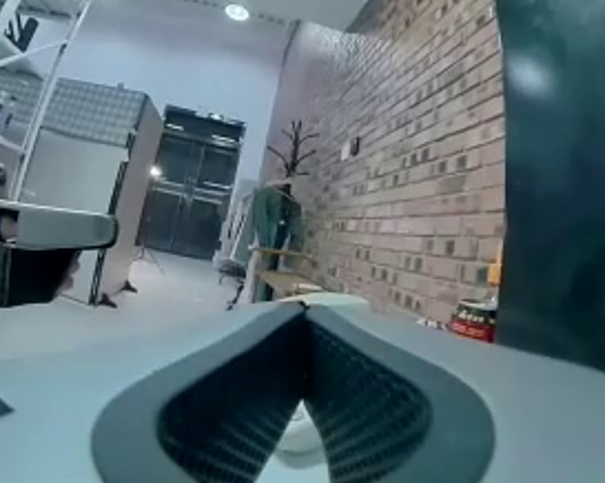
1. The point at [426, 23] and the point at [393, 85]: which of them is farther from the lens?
The point at [393, 85].
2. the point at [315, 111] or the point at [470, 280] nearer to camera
The point at [470, 280].
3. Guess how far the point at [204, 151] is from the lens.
5.55 m.
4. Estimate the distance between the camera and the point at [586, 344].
0.18 m.
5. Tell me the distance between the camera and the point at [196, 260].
5.87 m.
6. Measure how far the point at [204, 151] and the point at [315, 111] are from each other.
3.38 m.
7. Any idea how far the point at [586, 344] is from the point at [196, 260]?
6.04 m.
